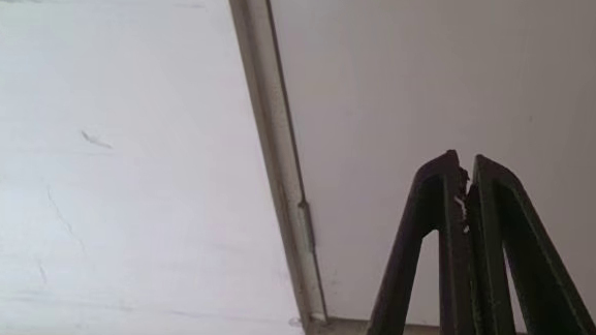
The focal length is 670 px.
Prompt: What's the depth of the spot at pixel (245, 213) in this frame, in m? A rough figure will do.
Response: 0.96

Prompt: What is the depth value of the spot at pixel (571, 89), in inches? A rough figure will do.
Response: 29

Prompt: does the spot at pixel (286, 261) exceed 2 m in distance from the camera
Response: No.

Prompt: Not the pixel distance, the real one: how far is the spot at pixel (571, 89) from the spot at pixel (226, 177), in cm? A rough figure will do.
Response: 46

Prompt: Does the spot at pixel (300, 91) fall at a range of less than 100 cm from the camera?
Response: Yes.

